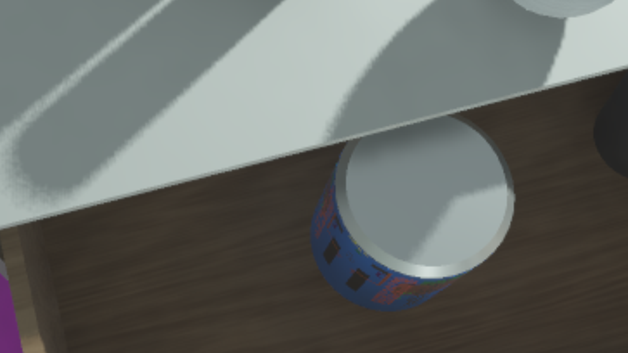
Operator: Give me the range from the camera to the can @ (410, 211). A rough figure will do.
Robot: 44 cm, roughly.
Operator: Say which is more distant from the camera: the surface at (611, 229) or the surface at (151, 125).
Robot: It would be the surface at (611, 229).
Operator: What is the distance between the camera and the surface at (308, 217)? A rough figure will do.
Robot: Approximately 54 cm.
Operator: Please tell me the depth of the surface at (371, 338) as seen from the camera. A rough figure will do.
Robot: Around 53 cm.
